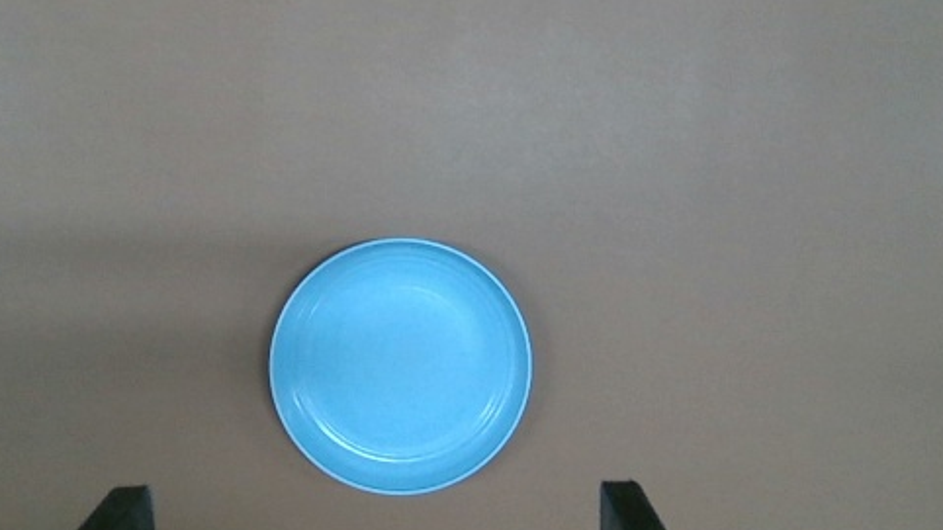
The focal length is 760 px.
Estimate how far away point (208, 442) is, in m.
0.589
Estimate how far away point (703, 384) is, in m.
0.602
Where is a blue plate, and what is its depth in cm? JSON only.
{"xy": [400, 362], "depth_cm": 58.6}
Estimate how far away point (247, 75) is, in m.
0.572
